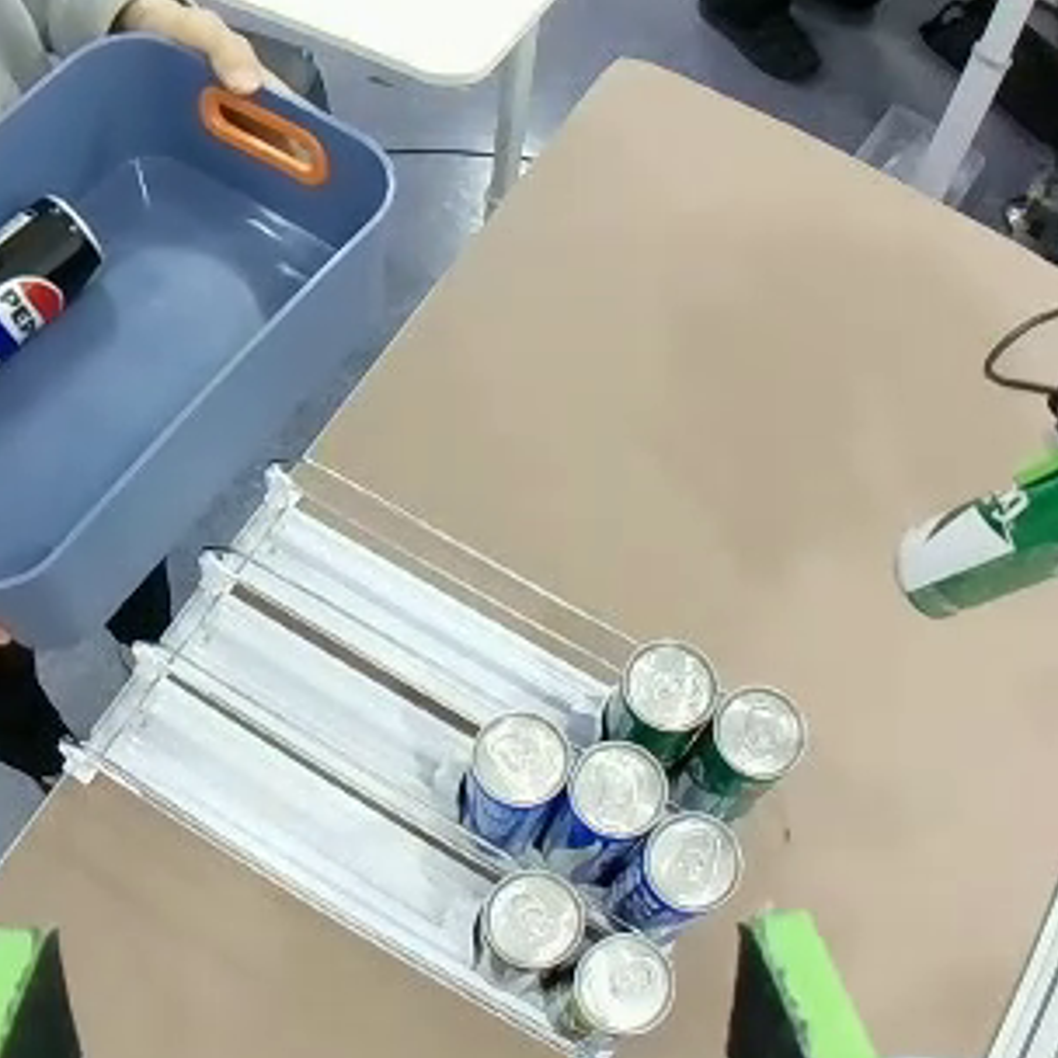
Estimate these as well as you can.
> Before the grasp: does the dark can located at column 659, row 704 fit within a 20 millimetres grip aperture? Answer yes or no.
No
